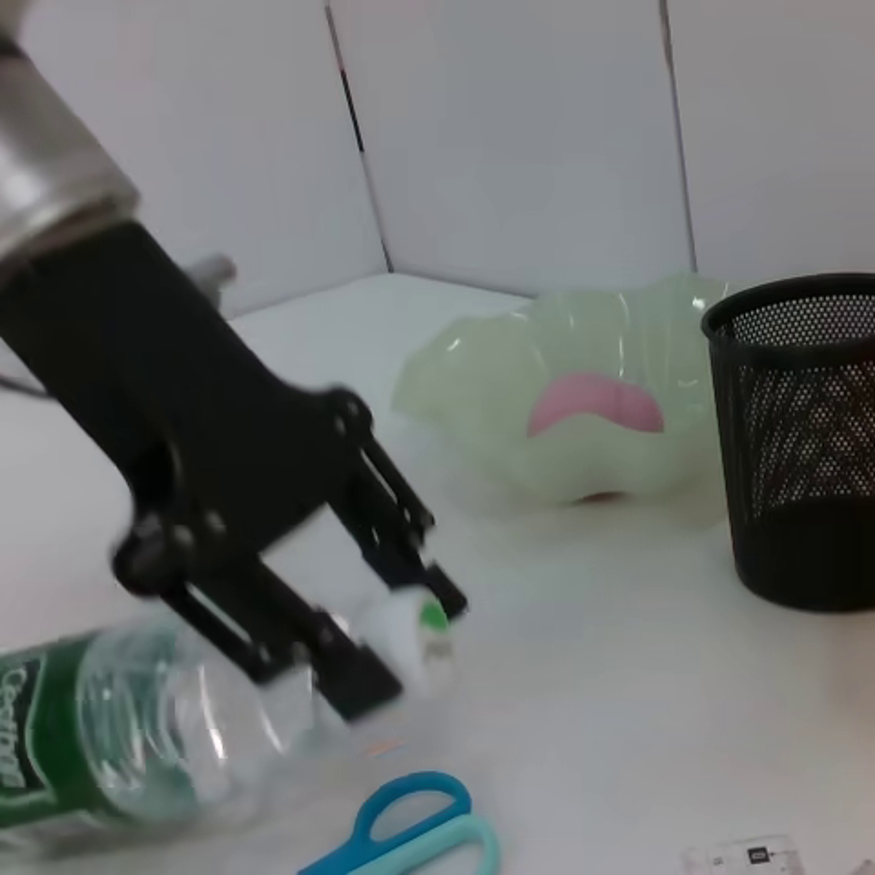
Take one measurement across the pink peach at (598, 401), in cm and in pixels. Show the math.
Actual size ≈ 5.5 cm
Endpoints: (535, 404), (654, 400)
Size in the image = √((654 - 535)² + (404 - 400)²) = 119 px
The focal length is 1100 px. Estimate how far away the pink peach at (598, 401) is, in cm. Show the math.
Depth = focal length × actual size / size in the image = 1100 × 5.5 / 119 = 50.8 cm
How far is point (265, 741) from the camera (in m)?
0.307
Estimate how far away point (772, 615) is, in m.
0.406
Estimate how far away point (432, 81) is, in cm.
85.0
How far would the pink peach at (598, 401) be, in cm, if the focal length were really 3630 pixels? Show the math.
Depth = focal length × actual size / size in the image = 3630 × 5.5 / 119 = 167.8 cm
